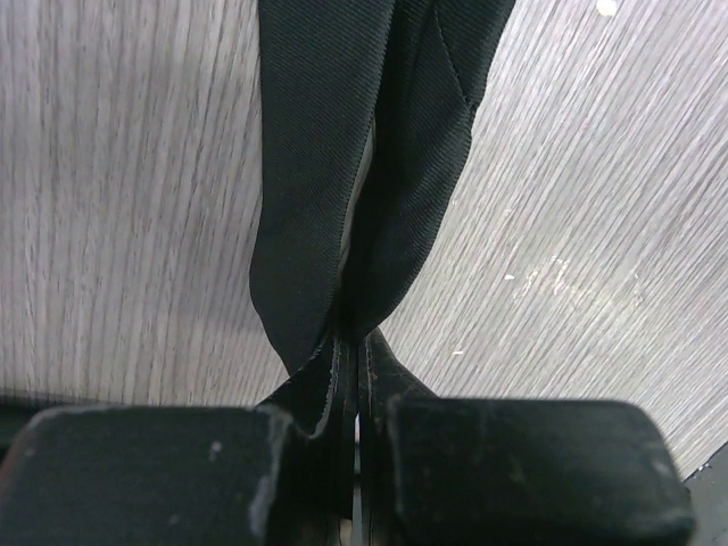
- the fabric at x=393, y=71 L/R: Right
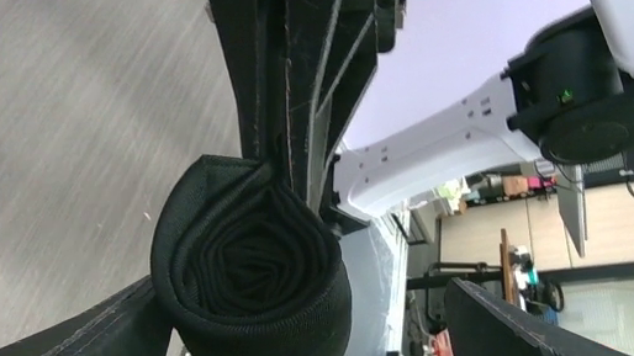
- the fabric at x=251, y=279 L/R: Left
